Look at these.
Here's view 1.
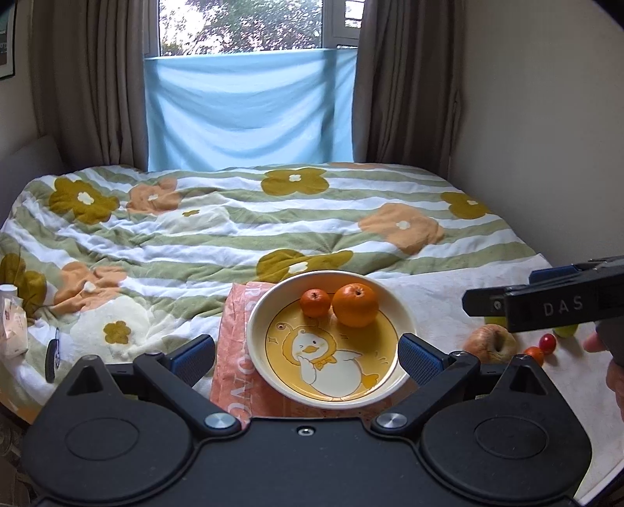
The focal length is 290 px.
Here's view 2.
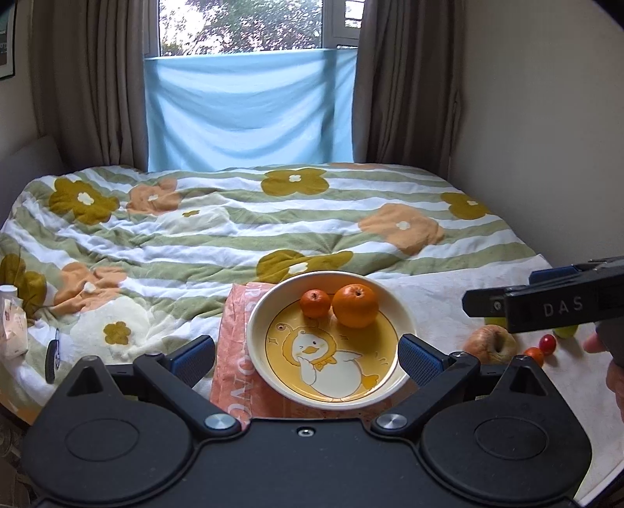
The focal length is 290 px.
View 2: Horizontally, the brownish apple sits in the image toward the right.
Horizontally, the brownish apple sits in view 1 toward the right.
